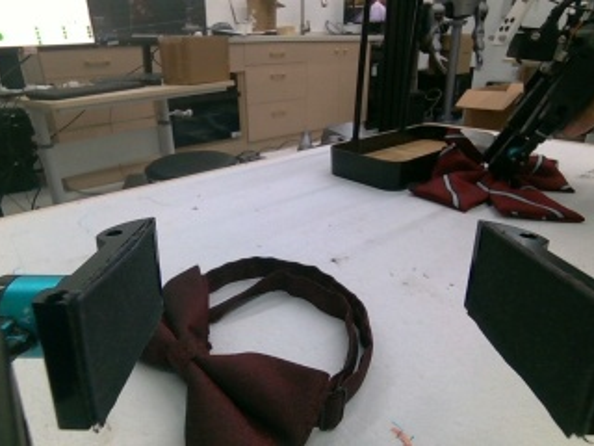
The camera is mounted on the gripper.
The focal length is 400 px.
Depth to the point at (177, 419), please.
15.9cm
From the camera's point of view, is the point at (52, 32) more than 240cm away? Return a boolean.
false
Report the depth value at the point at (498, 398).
17.0cm
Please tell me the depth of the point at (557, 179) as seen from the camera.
40.6cm
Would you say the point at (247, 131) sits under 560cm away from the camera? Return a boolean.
true
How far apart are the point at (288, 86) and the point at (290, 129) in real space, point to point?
32.4cm
